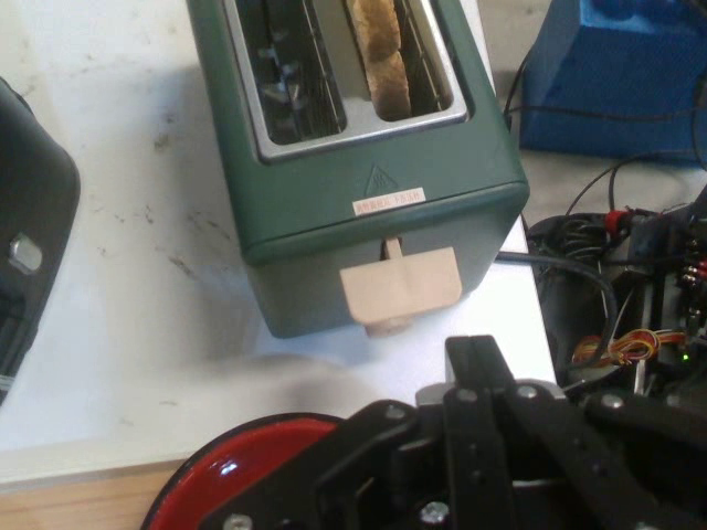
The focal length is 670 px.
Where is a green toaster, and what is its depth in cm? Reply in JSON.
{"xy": [373, 220], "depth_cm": 27.7}
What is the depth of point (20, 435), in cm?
39.8
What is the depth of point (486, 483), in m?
0.10
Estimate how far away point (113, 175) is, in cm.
45.7
